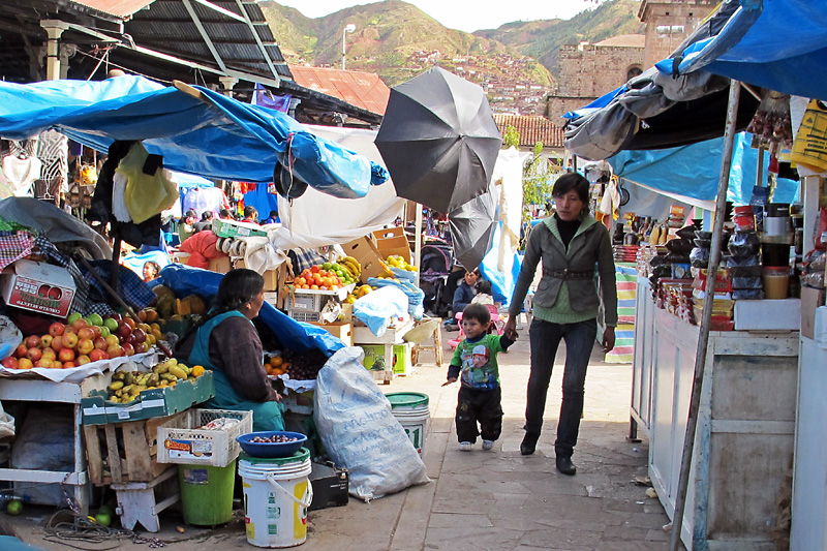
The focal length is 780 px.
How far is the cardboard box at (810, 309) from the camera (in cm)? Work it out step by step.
Opposite edges: (813, 288), (812, 339)
Physical span ≈ 22.3 cm
Span in the image = sqrt((813 - 812)^2 + (339 - 288)^2) = 51 px
Depth = focal length * physical span / span in the image = 780 * 22.3 / 51 = 341.1 cm
